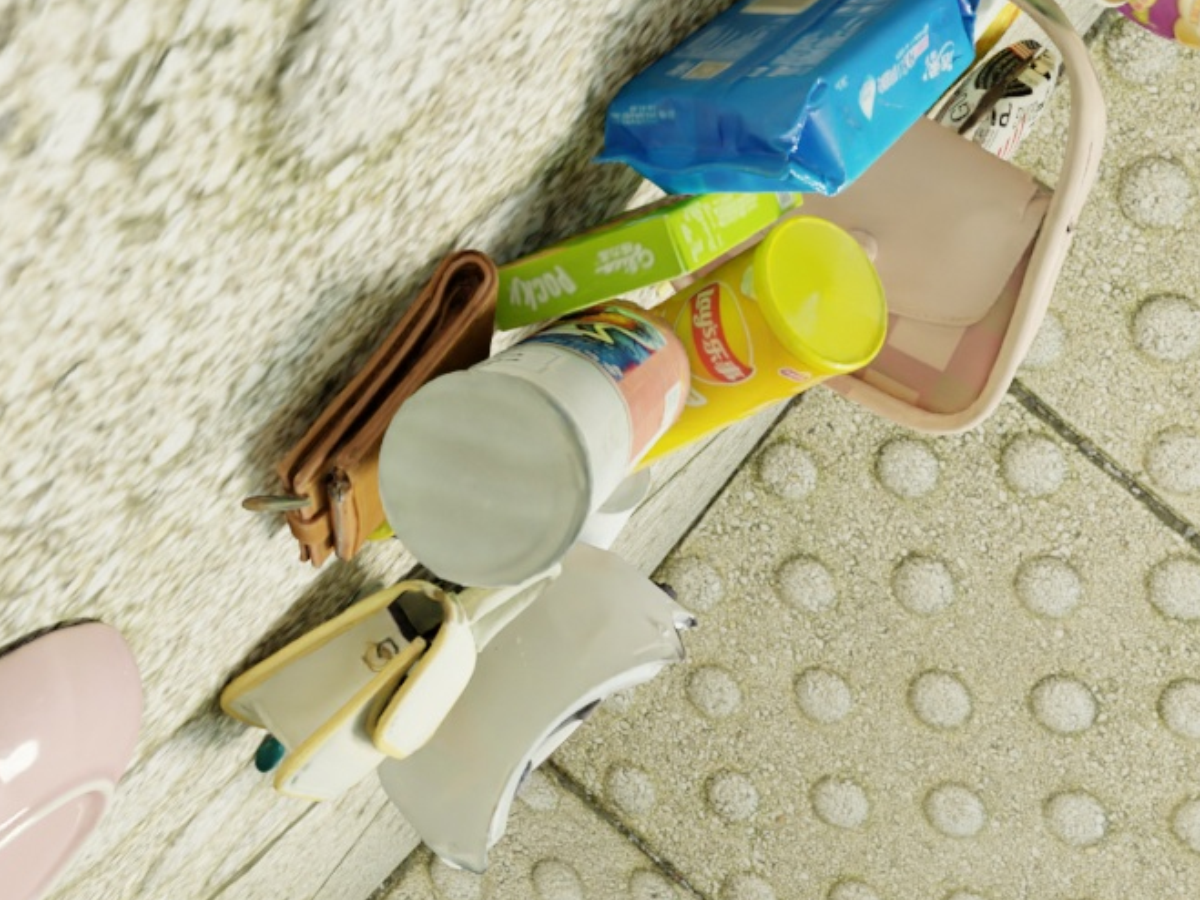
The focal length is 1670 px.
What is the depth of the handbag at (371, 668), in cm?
85.9
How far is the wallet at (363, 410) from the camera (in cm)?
62.5
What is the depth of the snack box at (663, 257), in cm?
69.5
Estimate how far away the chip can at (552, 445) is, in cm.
63.4
